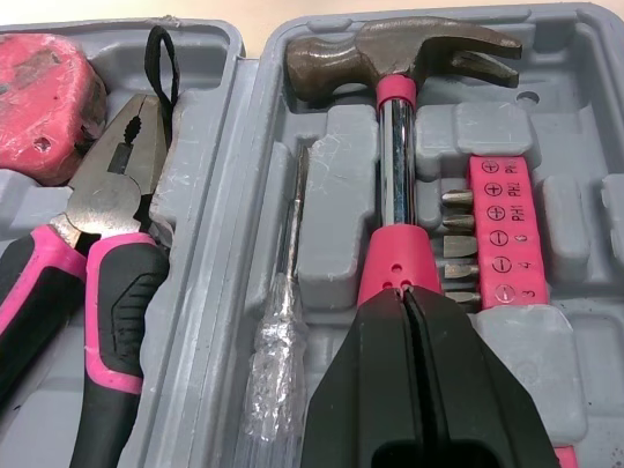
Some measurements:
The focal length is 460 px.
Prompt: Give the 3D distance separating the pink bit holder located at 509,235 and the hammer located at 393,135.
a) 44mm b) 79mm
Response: a) 44mm

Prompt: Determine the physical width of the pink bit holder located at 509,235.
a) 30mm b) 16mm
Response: b) 16mm

